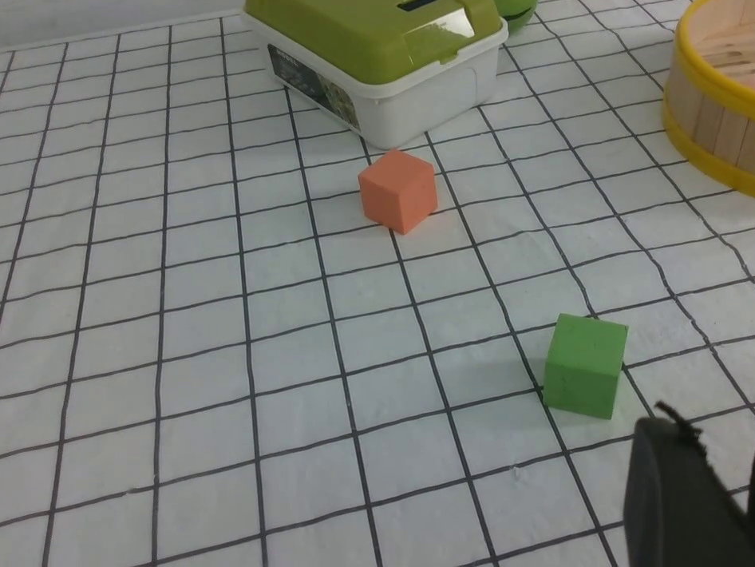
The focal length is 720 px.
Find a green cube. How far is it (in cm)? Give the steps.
Location: (587, 342)
Edges: (574, 412), (593, 318)
Span in the image = √((593 - 574)² + (412 - 318)²) = 96 px
True span ≈ 4.7 cm
Depth = focal length · true span / span in the image = 720 · 4.7 / 96 = 35.2 cm
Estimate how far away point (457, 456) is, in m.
0.346
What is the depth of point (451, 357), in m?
0.390
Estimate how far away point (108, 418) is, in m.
0.377
